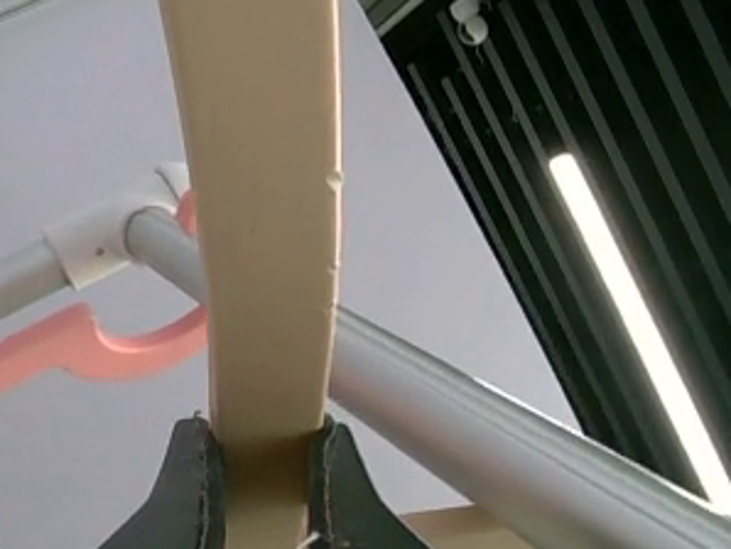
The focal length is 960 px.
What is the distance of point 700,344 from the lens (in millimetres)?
2755

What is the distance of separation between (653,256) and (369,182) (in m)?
1.98

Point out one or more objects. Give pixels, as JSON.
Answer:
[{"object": "cream hanger", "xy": [239, 99]}]

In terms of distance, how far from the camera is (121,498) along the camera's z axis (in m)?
0.89

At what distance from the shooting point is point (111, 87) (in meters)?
0.96

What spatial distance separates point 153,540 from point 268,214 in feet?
0.12

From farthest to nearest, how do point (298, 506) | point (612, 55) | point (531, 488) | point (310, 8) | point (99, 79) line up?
point (612, 55), point (99, 79), point (531, 488), point (298, 506), point (310, 8)

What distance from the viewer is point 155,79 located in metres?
0.98

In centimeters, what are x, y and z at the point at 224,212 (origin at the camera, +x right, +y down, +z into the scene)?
(-1.5, -0.7, 10.4)

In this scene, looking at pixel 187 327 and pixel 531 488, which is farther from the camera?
pixel 187 327

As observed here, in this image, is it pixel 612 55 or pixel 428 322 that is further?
pixel 612 55

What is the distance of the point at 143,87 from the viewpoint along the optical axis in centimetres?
97.4

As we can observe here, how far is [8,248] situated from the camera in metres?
0.89

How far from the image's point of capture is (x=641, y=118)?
8.447 ft

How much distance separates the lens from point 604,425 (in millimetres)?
3185

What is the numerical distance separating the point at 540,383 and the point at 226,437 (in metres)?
0.97

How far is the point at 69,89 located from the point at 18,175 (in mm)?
103

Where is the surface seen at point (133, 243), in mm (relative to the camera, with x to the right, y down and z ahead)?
(-85, -11, 347)
